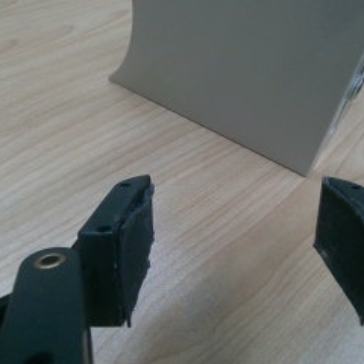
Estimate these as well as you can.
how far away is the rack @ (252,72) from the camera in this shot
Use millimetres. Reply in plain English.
The depth is 158 mm.
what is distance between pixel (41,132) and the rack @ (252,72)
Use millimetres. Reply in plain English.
Just about 115 mm.
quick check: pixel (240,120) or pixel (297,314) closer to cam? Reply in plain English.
Pixel (297,314).
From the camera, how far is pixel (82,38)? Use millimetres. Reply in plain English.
Looks like 246 mm.
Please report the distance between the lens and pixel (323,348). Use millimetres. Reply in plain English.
It's 114 mm away.
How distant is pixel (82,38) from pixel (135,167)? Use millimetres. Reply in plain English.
That's roughly 135 mm.
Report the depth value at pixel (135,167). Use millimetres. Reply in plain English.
That's 167 mm.
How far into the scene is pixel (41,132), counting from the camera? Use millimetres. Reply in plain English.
Estimated at 181 mm.
